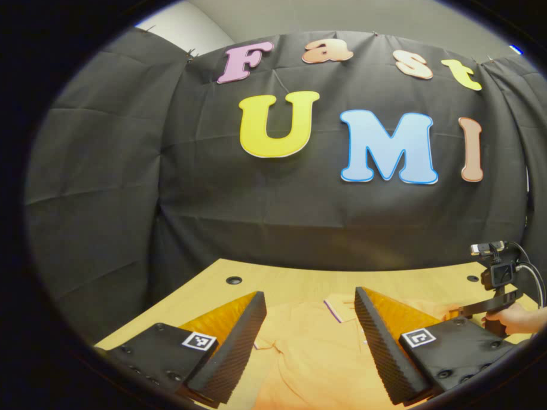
Q: I'd like to know the distance between the surface at <251, 267> and the surface at <289, 268>.
A: 16.1 centimeters
Q: I'd like to know the distance between the surface at <314, 321> and the surface at <424, 158>.
A: 75.7 centimeters
Q: I'd like to know the distance between the surface at <326, 187> and the surface at <432, 235>.
A: 49.3 centimeters
